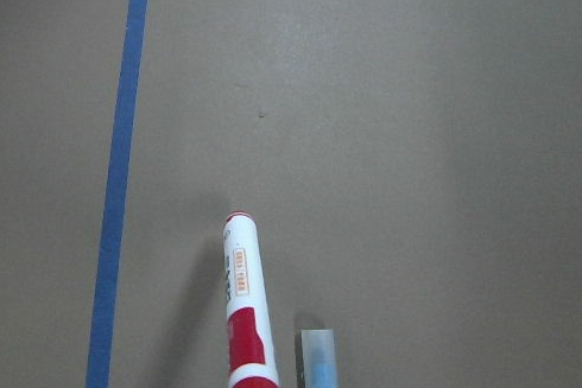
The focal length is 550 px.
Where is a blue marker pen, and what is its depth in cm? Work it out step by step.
Location: (318, 356)
Opposite edges: (304, 381), (336, 378)
Size in pixels = sqrt((336 - 304)**2 + (381 - 378)**2) = 32 px
Actual size ~ 1.5 cm
Depth = focal length * actual size / size in pixels = 550 * 1.5 / 32 = 25.8 cm
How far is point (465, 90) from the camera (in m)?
0.334
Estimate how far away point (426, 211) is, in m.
0.304
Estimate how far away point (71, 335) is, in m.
0.254
